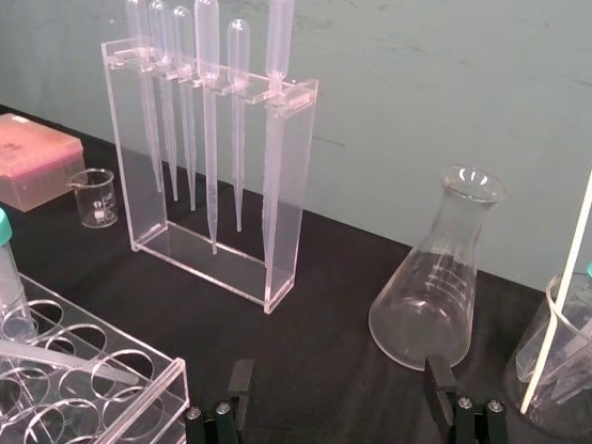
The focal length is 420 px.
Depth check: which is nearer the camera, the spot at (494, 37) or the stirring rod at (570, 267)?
The stirring rod at (570, 267) is closer.
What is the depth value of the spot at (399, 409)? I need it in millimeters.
Approximately 295 mm.
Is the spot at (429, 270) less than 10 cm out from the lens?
no
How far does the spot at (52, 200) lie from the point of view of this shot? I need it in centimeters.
47.0 cm, roughly.
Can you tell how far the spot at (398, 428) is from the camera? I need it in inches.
11.1 in or so.
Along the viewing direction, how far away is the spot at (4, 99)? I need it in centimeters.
The camera is 115.3 cm from the spot at (4, 99).
